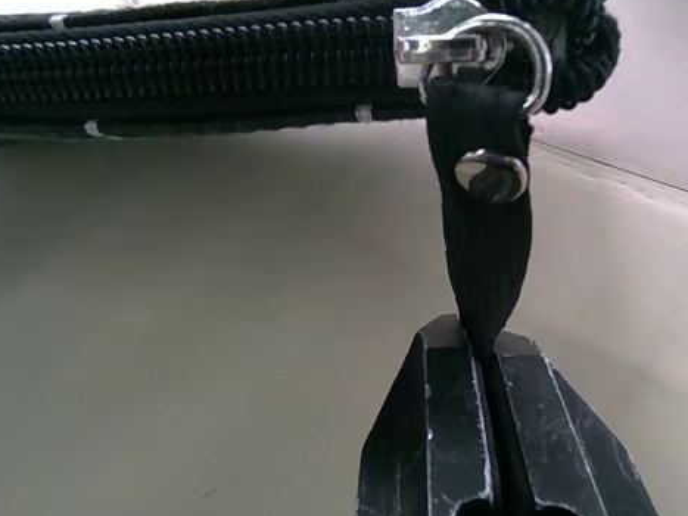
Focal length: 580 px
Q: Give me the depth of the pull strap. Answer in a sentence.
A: Seen from the camera, the pull strap lies at a depth of 3 inches.
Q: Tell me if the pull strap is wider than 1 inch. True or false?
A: false
